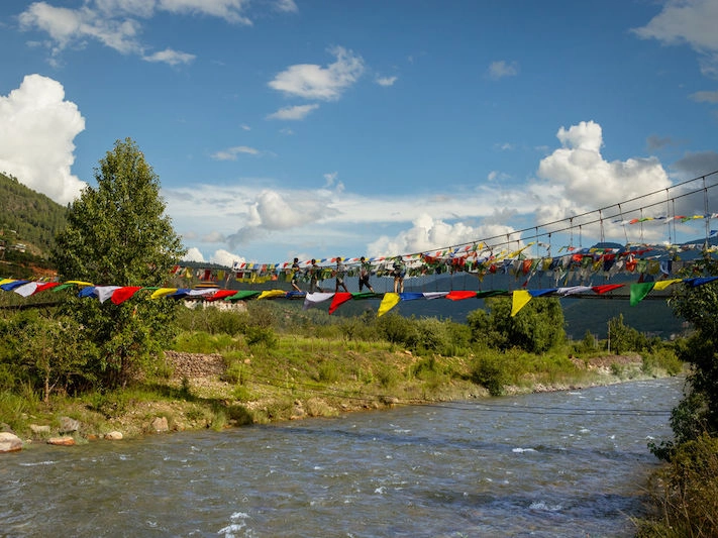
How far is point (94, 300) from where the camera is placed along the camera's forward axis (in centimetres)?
2164

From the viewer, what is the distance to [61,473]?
50.3 feet

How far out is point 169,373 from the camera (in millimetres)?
26259

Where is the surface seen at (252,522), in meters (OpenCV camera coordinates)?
(-2.11, 5.05, 12.38)

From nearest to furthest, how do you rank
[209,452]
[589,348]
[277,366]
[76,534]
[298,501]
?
[76,534] < [298,501] < [209,452] < [277,366] < [589,348]

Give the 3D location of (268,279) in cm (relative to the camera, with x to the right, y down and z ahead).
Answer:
(-405, 45, 2765)

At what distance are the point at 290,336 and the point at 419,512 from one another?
1167 inches

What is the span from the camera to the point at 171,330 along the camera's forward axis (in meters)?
23.1

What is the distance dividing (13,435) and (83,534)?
8014 mm

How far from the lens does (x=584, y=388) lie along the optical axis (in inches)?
1681

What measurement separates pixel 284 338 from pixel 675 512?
1210 inches

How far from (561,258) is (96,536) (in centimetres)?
1593

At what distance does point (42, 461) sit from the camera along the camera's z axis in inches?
646

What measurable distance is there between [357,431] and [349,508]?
965 cm

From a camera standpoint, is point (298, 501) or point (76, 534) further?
point (298, 501)

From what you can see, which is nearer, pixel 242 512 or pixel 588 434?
pixel 242 512

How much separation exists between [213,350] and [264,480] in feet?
54.8

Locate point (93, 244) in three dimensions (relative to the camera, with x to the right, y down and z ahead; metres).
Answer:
(-9.66, -0.88, 22.56)

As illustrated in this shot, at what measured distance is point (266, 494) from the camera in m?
14.5

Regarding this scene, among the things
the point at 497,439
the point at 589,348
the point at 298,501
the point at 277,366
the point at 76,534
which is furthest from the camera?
the point at 589,348

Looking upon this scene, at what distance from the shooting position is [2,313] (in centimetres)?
2579

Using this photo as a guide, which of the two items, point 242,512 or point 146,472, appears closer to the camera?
point 242,512

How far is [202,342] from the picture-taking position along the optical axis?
31.8 m
